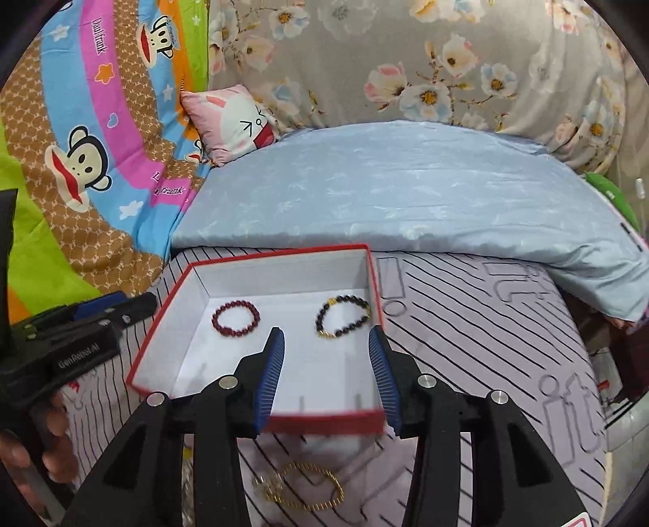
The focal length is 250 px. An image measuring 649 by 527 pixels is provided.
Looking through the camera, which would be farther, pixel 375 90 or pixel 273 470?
pixel 375 90

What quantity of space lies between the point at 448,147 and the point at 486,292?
0.631 meters

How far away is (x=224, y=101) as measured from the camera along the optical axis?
731mm

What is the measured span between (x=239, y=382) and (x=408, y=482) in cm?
17.0

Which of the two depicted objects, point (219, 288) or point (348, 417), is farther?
point (219, 288)

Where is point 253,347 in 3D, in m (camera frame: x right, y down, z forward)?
(-0.080, 0.082, 0.262)

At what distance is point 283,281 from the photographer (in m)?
0.305

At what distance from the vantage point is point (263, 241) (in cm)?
39.0

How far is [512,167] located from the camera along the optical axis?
54.4 cm

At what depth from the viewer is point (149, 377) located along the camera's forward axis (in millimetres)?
195

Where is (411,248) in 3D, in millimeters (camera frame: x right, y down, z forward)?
(120, -34, 340)

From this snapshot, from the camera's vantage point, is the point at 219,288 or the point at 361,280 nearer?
the point at 361,280

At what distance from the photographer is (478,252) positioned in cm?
31.4

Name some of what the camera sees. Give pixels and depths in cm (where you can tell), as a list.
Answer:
- gold chain bracelet [308,487]
- striped sheet [467,345]: 22.3 cm
- dark bead bracelet [343,317]

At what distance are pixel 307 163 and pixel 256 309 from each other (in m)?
0.479

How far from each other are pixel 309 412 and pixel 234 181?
0.604 metres

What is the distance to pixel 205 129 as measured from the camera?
28.83 inches

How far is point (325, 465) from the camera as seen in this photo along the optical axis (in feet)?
0.526
